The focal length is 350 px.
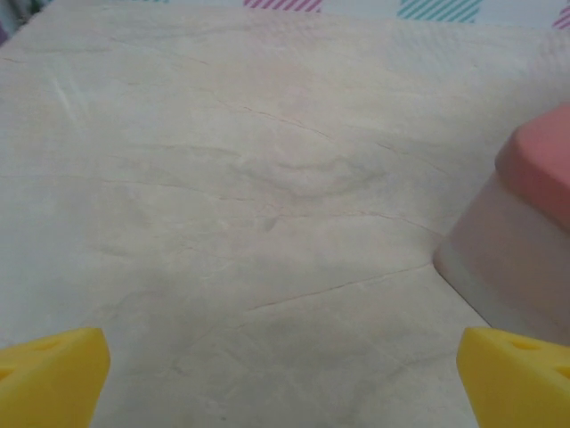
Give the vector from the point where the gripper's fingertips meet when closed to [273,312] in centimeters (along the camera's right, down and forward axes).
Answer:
(-0.4, 1.2, 7.7)

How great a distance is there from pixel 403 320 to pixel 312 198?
8.6 cm

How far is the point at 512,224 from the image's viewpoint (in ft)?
0.440

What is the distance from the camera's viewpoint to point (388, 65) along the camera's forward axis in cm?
31.3

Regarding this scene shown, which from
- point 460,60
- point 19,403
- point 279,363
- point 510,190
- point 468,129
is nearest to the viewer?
point 19,403

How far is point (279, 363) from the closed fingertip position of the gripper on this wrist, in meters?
0.070

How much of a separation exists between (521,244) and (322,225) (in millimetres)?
97

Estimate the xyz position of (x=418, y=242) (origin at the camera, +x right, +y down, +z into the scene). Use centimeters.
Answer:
(7.8, 1.6, 19.7)

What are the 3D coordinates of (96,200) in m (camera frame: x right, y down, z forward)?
(-0.110, -0.009, 0.209)

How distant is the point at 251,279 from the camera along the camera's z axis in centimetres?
18.0

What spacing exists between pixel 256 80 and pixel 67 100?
0.149 meters

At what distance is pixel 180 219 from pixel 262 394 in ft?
0.342

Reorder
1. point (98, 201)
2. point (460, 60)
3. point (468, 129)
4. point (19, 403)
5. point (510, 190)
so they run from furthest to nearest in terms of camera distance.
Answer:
1. point (460, 60)
2. point (468, 129)
3. point (98, 201)
4. point (510, 190)
5. point (19, 403)

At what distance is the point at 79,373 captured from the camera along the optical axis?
0.082m

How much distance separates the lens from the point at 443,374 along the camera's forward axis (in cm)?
15.4

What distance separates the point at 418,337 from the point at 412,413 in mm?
33

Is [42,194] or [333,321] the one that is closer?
[333,321]

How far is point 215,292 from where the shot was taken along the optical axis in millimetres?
175

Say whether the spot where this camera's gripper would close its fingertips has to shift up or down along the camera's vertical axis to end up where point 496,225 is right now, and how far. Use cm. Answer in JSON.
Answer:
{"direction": "up", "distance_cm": 3.1}

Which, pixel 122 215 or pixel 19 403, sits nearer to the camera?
pixel 19 403

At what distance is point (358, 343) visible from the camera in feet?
0.531

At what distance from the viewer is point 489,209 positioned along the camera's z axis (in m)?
0.142

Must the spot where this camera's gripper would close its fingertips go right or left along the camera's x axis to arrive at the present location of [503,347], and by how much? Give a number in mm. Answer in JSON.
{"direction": "right", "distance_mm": 49}

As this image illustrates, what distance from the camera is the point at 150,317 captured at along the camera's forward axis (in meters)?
0.166

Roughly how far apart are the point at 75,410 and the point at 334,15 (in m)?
0.405

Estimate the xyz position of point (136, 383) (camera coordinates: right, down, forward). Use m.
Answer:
(-0.061, 0.072, 0.149)

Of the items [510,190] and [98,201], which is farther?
[98,201]
